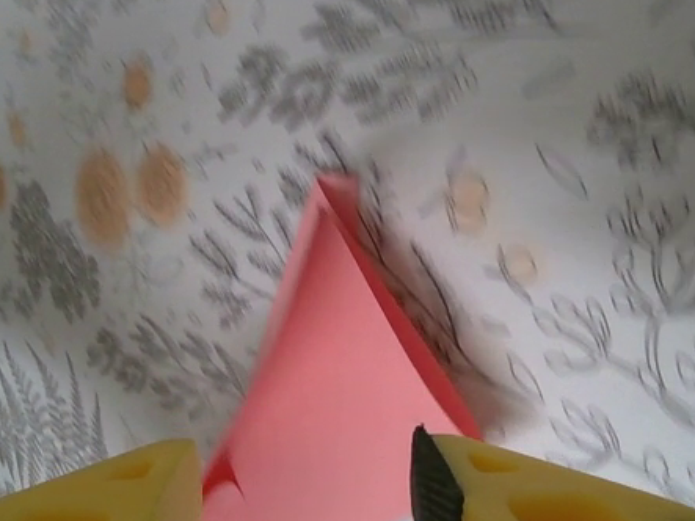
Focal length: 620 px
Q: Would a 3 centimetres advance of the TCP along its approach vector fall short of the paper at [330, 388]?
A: Yep
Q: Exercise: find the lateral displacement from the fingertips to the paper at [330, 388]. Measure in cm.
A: Lining my fingers up with the paper at [330, 388] takes a sideways move of 0.7 centimetres to the right.
